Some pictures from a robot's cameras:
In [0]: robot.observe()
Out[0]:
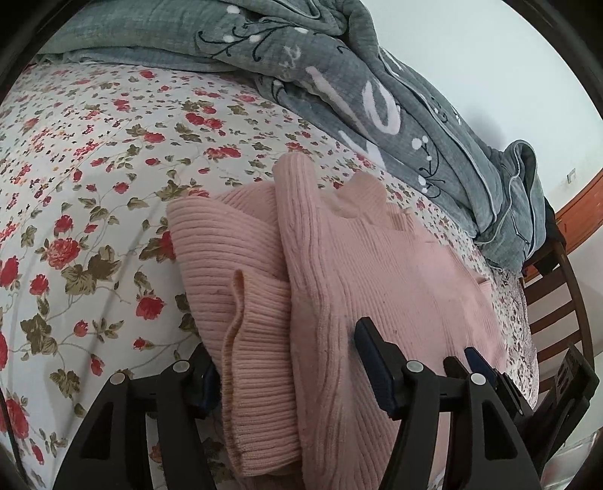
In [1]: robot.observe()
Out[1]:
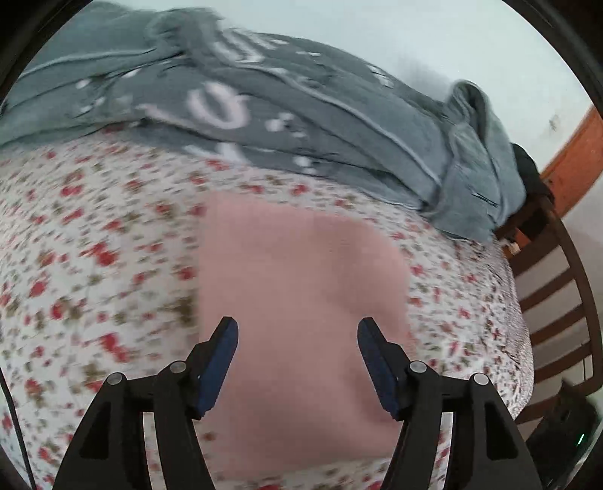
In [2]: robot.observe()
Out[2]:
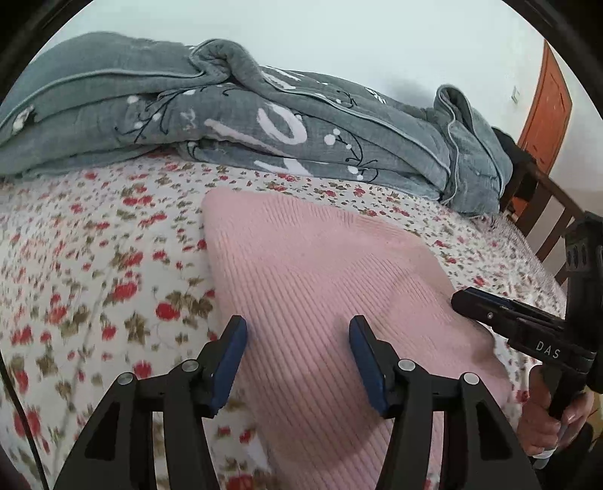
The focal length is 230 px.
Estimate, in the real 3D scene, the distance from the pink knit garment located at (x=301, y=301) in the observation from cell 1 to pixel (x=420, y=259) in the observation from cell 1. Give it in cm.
Approximately 26.7cm

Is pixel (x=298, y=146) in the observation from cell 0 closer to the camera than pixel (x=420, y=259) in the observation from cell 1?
Yes

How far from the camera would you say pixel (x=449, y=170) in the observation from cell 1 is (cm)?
Approximately 38.9cm

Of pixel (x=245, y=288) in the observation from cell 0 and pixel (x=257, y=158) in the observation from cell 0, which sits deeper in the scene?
Pixel (x=257, y=158) in the observation from cell 0

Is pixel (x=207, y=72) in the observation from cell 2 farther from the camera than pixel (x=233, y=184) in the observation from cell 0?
Yes

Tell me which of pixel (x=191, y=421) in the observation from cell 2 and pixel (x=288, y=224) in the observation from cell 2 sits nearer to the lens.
Pixel (x=191, y=421) in the observation from cell 2

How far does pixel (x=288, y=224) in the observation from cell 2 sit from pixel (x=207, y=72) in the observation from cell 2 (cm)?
Approximately 35.3cm

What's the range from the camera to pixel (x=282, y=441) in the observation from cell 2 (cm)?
Approximately 8.4cm

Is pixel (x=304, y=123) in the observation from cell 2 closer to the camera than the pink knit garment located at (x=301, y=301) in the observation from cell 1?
No

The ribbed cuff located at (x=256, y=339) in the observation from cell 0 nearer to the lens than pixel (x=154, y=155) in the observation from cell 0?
Yes

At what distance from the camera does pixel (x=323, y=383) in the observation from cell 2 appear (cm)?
Approximately 9.9cm

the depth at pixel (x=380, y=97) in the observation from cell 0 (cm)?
Approximately 26.8cm

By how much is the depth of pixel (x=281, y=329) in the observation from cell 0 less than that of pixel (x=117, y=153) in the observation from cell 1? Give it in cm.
17.1cm

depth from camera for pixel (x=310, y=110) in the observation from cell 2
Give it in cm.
Approximately 35.6cm

